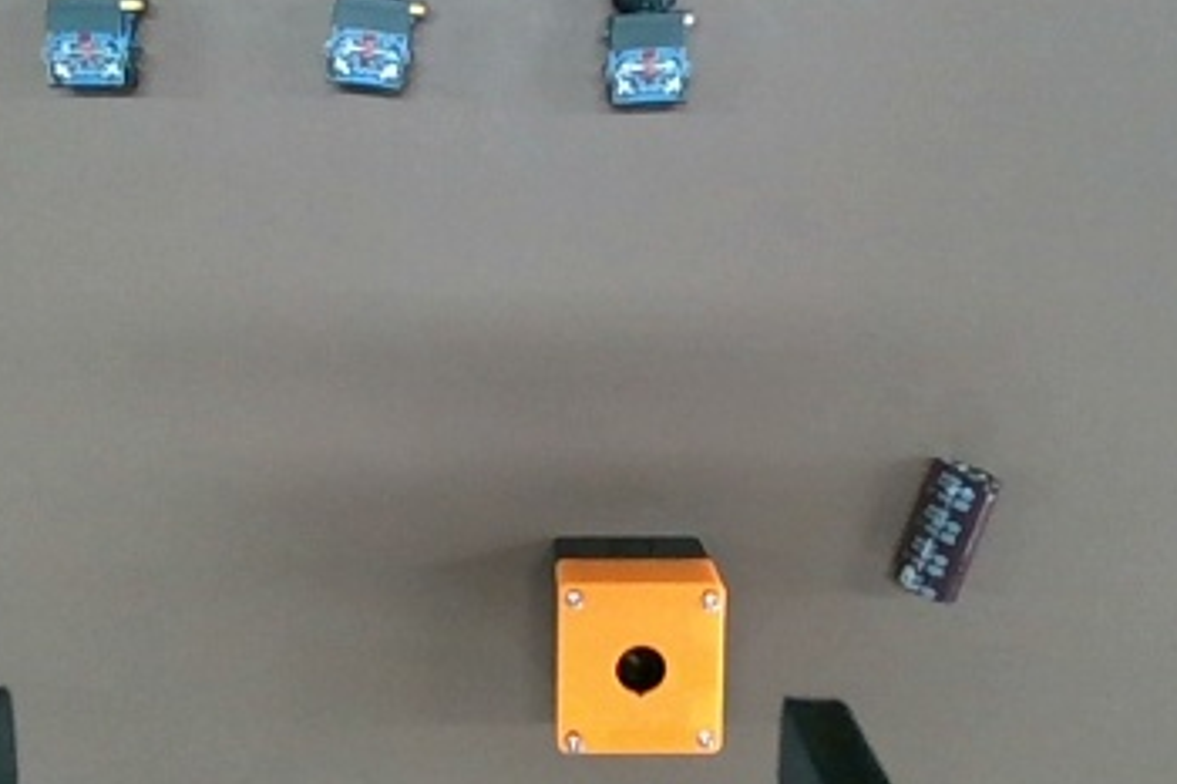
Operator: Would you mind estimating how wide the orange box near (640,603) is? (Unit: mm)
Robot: 72 millimetres.
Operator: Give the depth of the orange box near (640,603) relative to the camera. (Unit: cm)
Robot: 56.6 centimetres.
